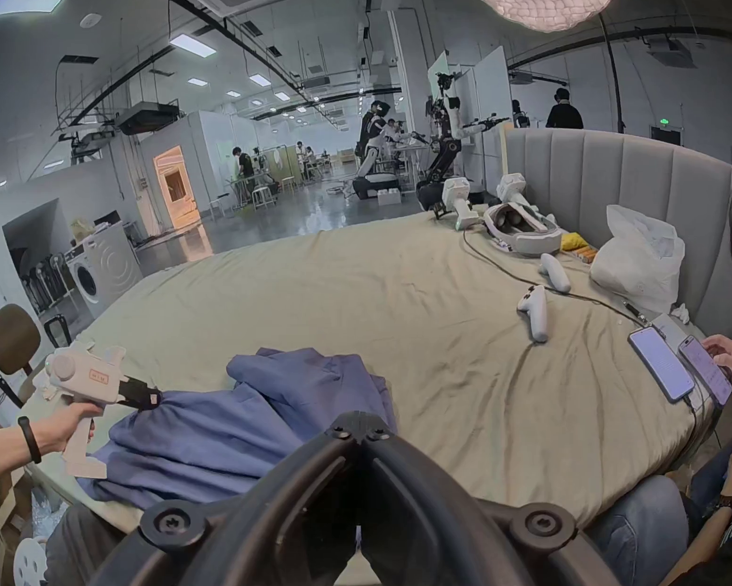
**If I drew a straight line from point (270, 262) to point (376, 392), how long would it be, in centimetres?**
approximately 69.2 cm

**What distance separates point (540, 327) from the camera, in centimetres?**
approximately 39.5 cm

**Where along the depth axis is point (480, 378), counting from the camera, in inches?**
approximately 14.1 in

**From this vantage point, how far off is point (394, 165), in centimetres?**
approximately 436.0 cm

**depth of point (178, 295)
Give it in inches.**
approximately 32.0 in

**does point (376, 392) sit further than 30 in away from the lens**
no

